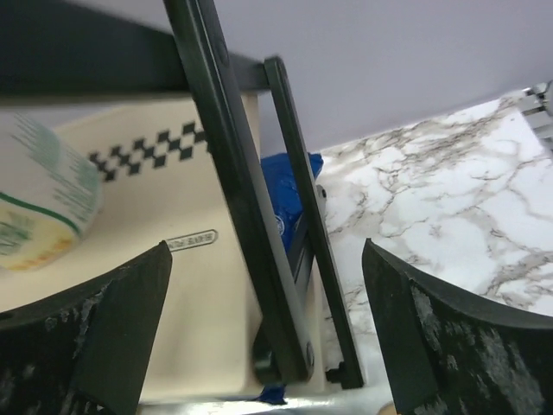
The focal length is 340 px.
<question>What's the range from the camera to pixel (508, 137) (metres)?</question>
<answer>0.411 metres</answer>
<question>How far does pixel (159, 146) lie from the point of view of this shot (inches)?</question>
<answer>10.5 inches</answer>
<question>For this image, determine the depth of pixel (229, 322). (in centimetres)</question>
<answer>17.5 centimetres</answer>
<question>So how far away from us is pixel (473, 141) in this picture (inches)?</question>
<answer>16.7 inches</answer>
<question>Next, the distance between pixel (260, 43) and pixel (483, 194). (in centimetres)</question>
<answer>30.5 centimetres</answer>
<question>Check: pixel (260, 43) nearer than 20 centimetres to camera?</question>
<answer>no</answer>
